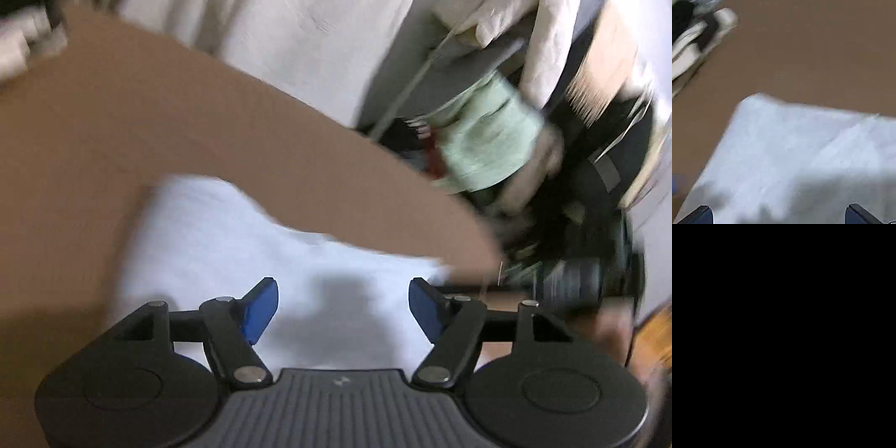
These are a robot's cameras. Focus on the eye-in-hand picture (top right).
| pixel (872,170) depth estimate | 240mm |
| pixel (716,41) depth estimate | 627mm |
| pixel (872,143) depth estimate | 258mm |
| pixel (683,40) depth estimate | 571mm |
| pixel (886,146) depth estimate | 249mm |
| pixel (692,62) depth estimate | 577mm |
